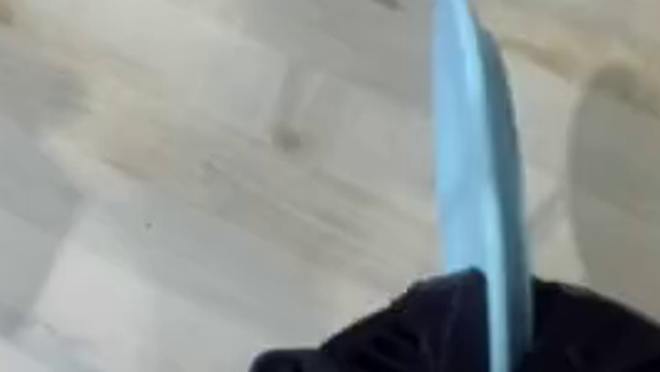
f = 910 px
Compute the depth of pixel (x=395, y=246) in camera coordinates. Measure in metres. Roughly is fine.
0.46 m.
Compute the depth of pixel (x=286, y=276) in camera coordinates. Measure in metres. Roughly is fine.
0.48 m.
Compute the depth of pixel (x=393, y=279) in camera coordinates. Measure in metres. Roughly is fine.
0.46 m.
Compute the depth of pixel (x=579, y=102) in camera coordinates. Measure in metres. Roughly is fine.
0.43 m.
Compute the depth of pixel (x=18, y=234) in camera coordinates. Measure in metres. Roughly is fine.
0.52 m.
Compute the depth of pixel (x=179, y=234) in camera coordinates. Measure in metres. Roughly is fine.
0.50 m.
